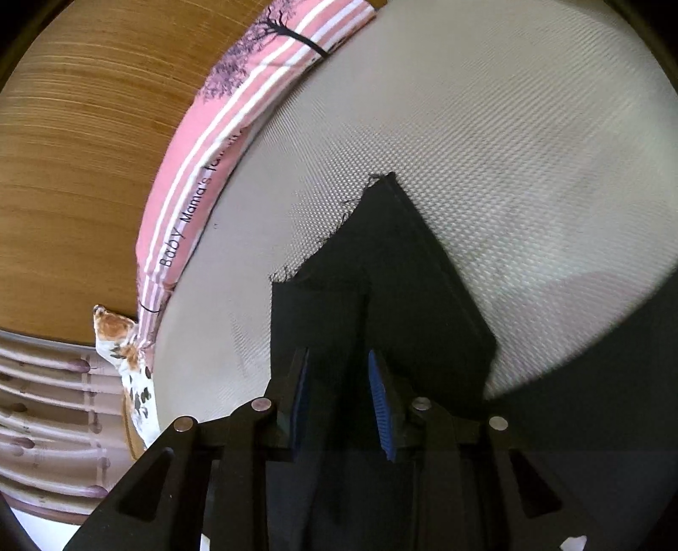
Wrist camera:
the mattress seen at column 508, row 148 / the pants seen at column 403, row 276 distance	8.4cm
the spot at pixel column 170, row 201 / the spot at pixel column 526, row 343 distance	40.8cm
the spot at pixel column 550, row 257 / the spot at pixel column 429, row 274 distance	5.7cm
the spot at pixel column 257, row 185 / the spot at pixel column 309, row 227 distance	11.6cm
